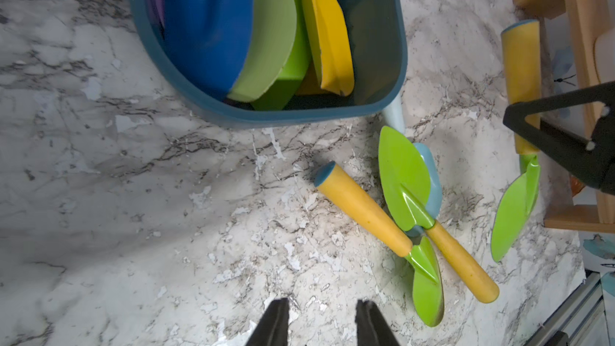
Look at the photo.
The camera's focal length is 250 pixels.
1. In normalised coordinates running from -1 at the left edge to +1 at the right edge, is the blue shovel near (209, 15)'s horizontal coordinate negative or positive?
Negative.
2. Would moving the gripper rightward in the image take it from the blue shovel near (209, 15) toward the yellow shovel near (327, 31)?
Yes.
